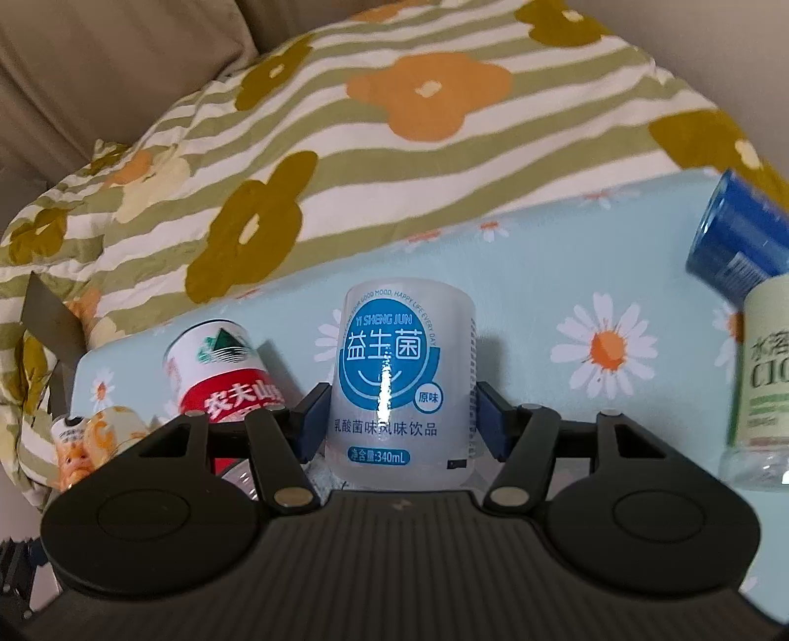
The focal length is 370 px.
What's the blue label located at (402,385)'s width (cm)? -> 3.4 centimetres
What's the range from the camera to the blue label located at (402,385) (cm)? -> 11.4 centimetres
